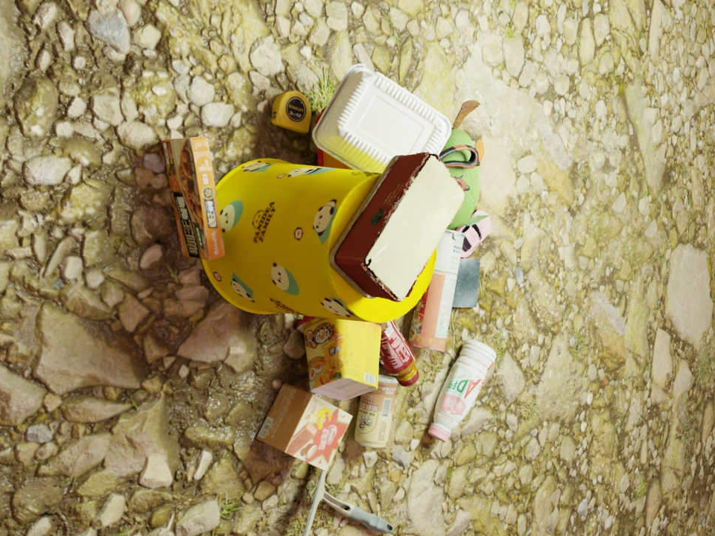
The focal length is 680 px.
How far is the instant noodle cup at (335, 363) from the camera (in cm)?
103.4
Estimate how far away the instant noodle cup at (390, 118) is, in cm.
95.2
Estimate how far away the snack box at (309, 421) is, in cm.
103.9
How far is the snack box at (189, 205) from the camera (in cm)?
87.5
